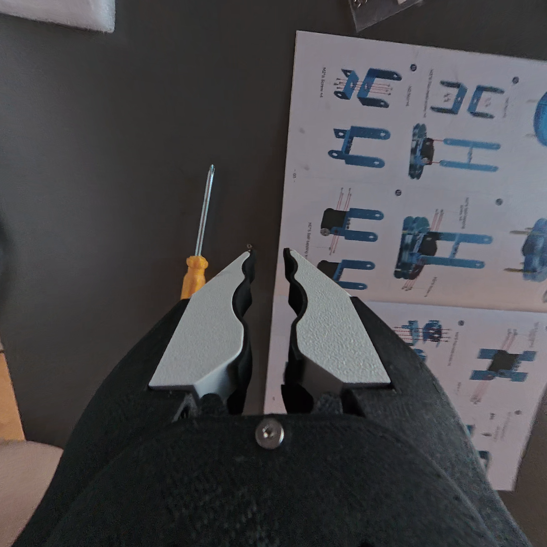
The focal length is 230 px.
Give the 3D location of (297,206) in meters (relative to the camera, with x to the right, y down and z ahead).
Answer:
(0.019, -0.055, 0.188)

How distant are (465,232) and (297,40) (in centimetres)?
20.2

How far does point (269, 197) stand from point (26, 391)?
288mm

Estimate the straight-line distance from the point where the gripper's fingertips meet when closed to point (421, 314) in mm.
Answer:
162

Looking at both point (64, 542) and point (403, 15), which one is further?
point (403, 15)

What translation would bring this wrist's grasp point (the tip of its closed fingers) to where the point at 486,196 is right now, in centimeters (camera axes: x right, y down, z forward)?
(17.9, -5.1, 3.8)

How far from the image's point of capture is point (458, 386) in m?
0.23

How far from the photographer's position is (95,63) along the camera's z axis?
172mm

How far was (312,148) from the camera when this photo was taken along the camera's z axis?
18.5 centimetres

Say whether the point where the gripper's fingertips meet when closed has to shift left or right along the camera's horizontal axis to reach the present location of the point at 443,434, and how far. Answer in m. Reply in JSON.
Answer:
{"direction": "right", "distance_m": 0.041}

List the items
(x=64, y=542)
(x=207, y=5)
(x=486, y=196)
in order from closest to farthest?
(x=64, y=542) → (x=207, y=5) → (x=486, y=196)

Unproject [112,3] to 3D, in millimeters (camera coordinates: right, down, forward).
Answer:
(-114, -192, 163)

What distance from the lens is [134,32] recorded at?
0.17 m

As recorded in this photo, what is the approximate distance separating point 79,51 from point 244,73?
0.12 meters

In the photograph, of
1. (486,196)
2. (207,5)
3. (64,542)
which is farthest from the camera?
(486,196)

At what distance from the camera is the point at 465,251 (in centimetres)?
19.4

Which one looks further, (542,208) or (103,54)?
(542,208)

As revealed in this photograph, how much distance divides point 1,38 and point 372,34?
273 millimetres

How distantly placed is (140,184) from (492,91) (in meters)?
0.29

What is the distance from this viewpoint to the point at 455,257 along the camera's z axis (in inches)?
7.68

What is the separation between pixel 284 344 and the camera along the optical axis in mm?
217

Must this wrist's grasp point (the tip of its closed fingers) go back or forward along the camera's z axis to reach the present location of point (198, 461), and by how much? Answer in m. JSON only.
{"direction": "back", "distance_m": 0.107}

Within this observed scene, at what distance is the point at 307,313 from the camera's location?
0.09 metres

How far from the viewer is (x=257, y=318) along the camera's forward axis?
213 mm

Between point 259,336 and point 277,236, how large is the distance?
0.310 ft

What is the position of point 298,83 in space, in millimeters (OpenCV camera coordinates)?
(20, -149, 180)
